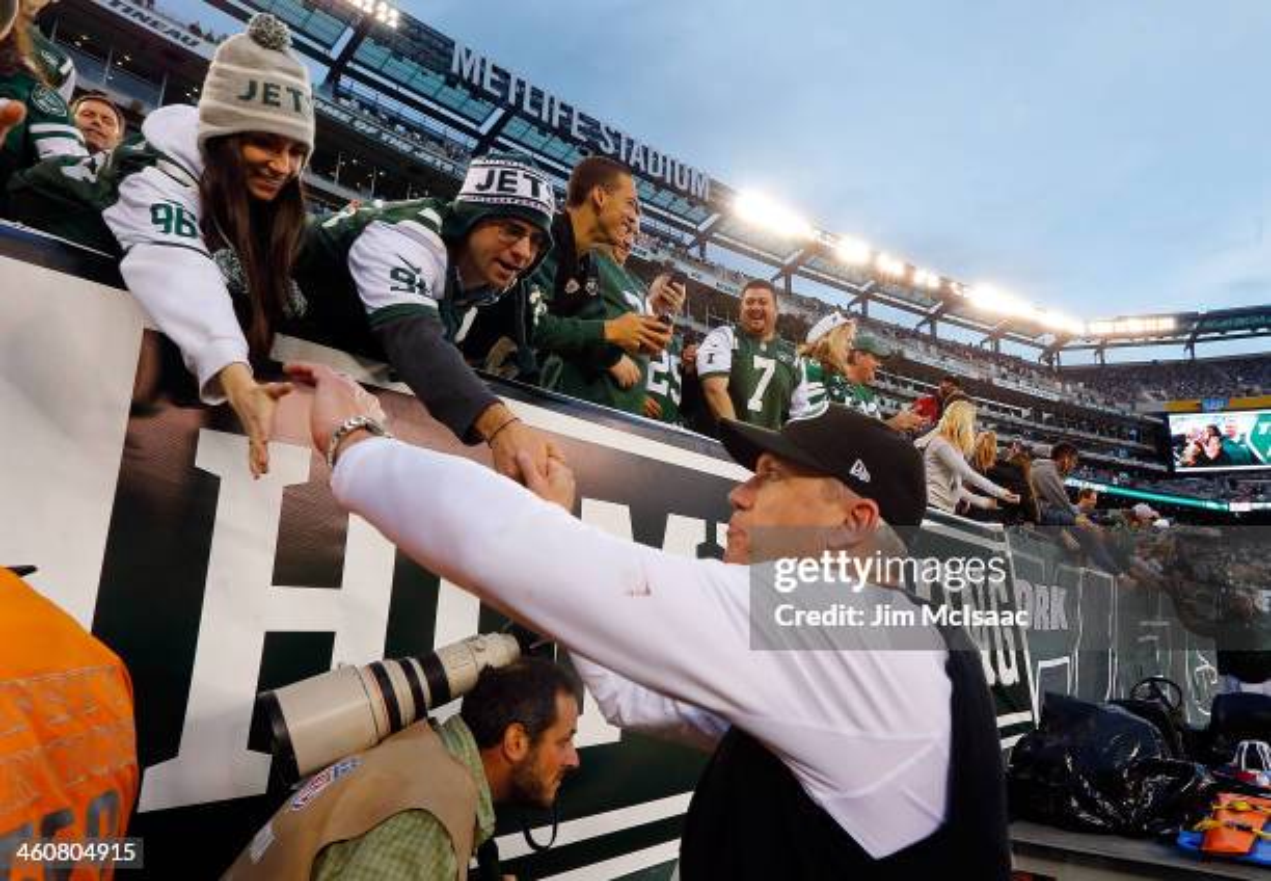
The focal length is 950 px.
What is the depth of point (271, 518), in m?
1.947
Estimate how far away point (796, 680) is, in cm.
128.7
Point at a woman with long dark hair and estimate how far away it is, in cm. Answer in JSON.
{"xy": [223, 219], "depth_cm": 194.3}
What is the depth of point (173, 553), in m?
1.803
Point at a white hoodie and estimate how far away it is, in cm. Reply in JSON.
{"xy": [177, 250], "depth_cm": 179.0}
